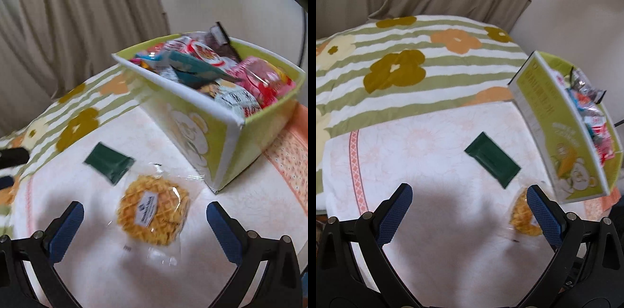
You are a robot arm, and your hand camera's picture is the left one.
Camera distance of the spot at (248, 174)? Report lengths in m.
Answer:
0.209 m
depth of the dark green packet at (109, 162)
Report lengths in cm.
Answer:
27.8 cm
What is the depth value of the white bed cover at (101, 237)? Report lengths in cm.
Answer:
20.1 cm
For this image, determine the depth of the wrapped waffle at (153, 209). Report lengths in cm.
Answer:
19.6 cm
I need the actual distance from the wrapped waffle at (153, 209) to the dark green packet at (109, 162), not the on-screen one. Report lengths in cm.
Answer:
13.5 cm
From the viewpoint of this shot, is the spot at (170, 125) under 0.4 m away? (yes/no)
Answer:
yes
